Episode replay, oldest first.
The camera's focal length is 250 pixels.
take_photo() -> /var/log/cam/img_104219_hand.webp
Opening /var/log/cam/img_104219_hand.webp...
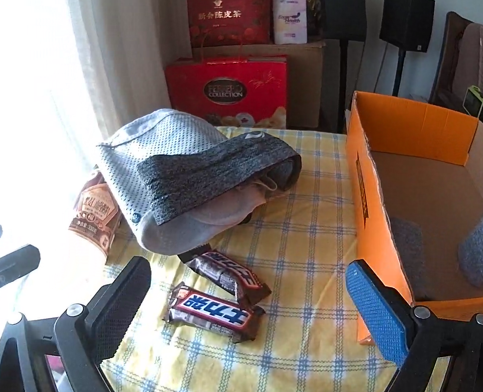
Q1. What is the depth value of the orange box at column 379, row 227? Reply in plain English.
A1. Roughly 0.153 metres.

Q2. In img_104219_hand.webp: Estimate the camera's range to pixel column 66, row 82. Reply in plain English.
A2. Approximately 0.321 metres.

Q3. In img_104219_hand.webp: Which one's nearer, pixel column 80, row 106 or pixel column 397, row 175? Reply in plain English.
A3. Pixel column 397, row 175 is closer to the camera.

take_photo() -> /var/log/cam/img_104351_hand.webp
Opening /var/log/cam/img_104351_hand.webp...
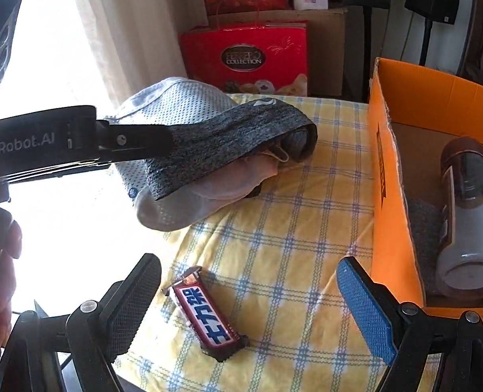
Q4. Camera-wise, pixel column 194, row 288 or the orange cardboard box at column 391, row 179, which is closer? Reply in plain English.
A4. Looks like the orange cardboard box at column 391, row 179.

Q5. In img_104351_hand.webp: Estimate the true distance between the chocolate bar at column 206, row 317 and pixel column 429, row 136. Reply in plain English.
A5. Around 0.352 metres.

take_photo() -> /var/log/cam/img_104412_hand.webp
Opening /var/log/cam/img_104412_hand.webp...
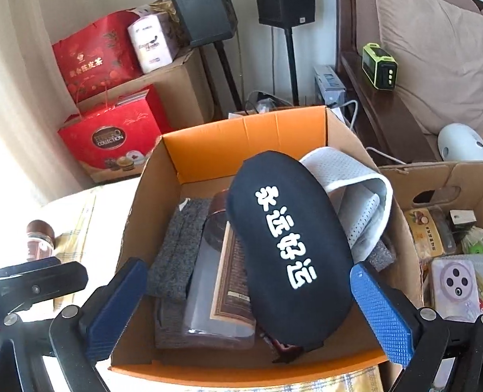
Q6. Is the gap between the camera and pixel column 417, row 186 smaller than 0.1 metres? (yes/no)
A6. No

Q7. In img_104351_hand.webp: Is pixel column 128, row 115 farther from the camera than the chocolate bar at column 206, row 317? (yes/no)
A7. Yes

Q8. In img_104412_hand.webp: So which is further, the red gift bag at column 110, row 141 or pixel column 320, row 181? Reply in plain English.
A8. I think the red gift bag at column 110, row 141.

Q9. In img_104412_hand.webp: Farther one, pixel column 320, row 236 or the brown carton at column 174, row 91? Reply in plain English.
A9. The brown carton at column 174, row 91 sits farther back.

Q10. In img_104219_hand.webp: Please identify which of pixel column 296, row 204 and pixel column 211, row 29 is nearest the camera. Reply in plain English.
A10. Closer: pixel column 296, row 204

